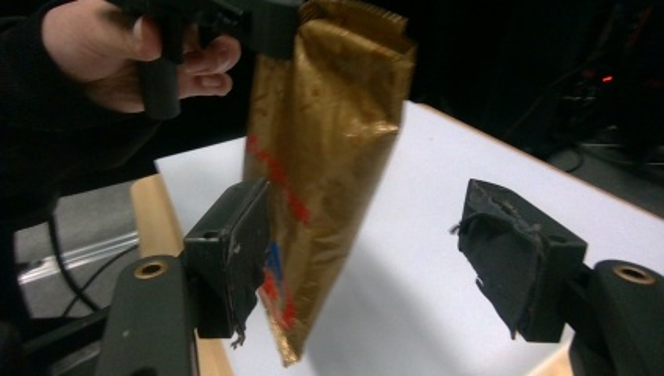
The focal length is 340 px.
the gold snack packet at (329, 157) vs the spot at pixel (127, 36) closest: the gold snack packet at (329, 157)
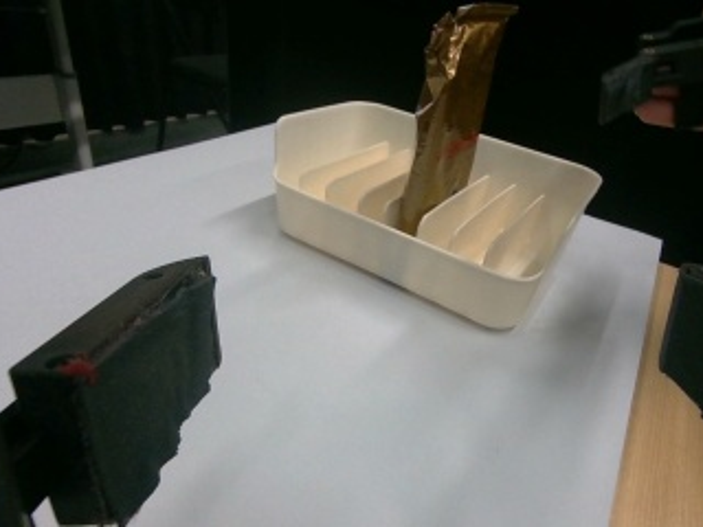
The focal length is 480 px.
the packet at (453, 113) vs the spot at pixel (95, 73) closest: the packet at (453, 113)
